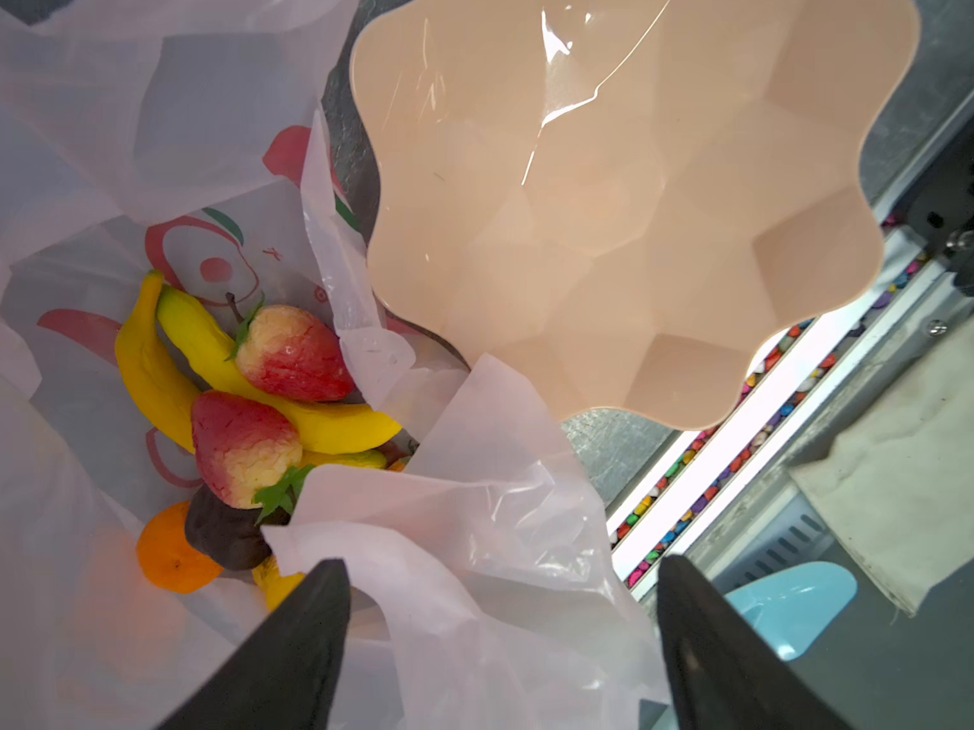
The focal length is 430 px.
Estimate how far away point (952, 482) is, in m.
0.275
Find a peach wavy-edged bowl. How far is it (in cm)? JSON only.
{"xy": [616, 118], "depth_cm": 24.6}
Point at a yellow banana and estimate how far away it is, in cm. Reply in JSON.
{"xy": [162, 391], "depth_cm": 28.8}
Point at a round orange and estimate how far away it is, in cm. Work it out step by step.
Position in the image: (180, 571)
Opposite edges: (155, 516), (192, 591)
Size in pixels = sqrt((192 - 155)**2 + (591 - 516)**2) = 84 px
Physical size ~ 5.8 cm
Depth = focal length * physical size / size in pixels = 430 * 5.8 / 84 = 29.7 cm
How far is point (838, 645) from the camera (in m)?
0.308
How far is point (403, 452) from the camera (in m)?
0.307
